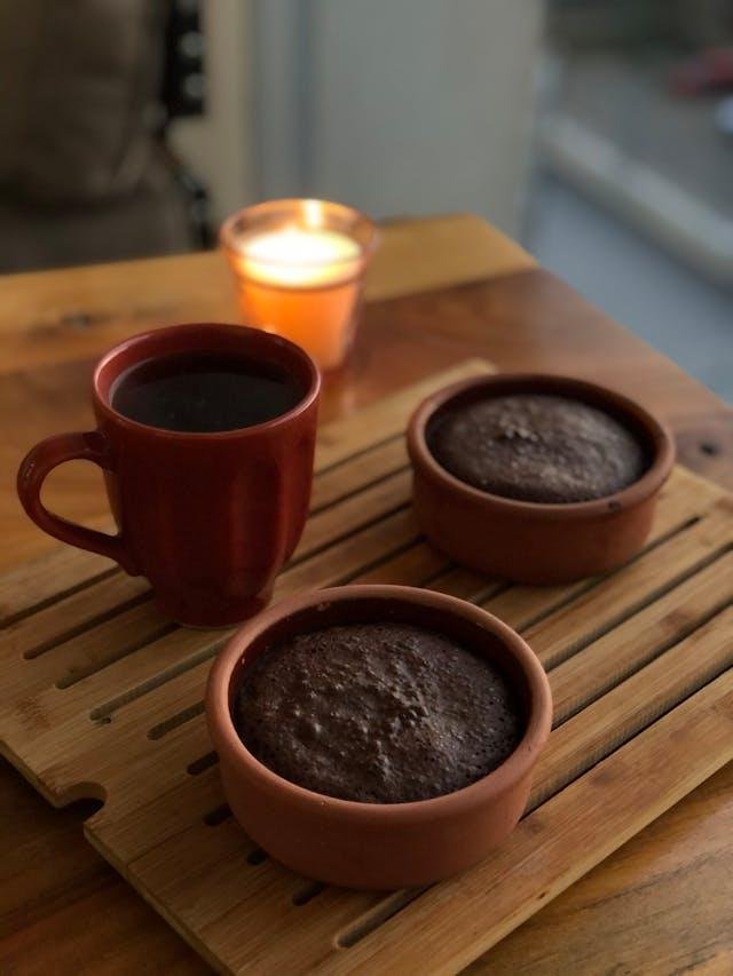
distance from the terracotta clay rim at (385,809) to the glass candle holder at (300,270) is roughly 0.417 m
The vector from the terracotta ramekin at (378,826) to the red ceramic mug at (192,483) has a length of 0.158 m.
The distance between the lens and the black coffee in mug at (204,391) is 0.749 m.
distance from the black coffee in mug at (204,391) to the spot at (686,444) is roughly 0.282 m
The depth of the spot at (686,444) is 0.927 m.
The camera depth at the terracotta clay rim at (385,809) is 0.622 m.
Between the glass candle holder at (300,270) and the red ceramic mug at (192,483), the lens is nearest to the red ceramic mug.
The vector from the spot at (691,753) to the spot at (252,640) has a length of 0.168 m.
